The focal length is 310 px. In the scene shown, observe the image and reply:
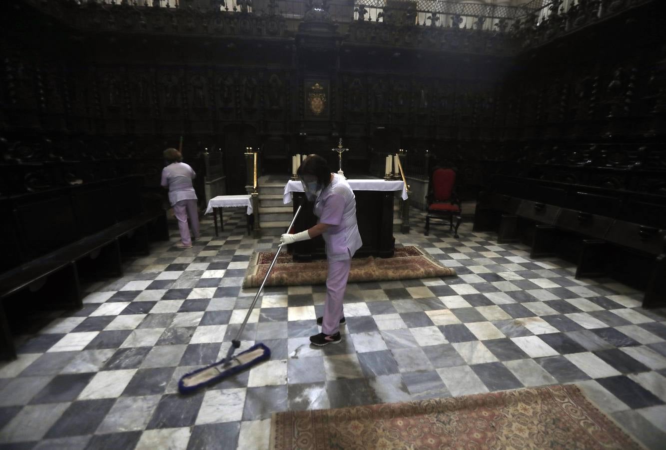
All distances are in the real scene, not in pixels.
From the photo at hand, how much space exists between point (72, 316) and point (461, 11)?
14.7 metres

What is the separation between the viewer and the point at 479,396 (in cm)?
249

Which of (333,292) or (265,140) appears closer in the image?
(333,292)

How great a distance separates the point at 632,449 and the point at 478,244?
482 cm

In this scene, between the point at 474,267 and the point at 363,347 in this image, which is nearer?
the point at 363,347

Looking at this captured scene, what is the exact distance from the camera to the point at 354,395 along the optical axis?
8.39 ft

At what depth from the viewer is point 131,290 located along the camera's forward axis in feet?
14.5

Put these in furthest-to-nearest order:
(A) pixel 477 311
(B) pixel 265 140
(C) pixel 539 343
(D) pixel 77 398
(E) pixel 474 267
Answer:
(B) pixel 265 140, (E) pixel 474 267, (A) pixel 477 311, (C) pixel 539 343, (D) pixel 77 398

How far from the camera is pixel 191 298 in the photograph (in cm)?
421

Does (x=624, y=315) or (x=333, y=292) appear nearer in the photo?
(x=333, y=292)

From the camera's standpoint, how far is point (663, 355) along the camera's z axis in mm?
3100

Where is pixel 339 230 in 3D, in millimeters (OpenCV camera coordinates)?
(68, 56, 3039)

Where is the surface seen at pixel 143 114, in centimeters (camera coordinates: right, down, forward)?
(-619, -361, 1026)

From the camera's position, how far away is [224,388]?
103 inches

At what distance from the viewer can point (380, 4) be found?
13086mm

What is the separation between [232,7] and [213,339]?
12.3 m

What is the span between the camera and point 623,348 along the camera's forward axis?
3.20 meters

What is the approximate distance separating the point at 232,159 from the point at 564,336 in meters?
10.1

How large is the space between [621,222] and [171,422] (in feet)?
20.5

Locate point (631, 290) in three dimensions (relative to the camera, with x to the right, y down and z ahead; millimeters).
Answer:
(4237, 933, 4469)

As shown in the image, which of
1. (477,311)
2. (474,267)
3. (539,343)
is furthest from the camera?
(474,267)

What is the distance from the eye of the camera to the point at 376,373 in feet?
9.22

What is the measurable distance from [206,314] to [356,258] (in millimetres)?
2581
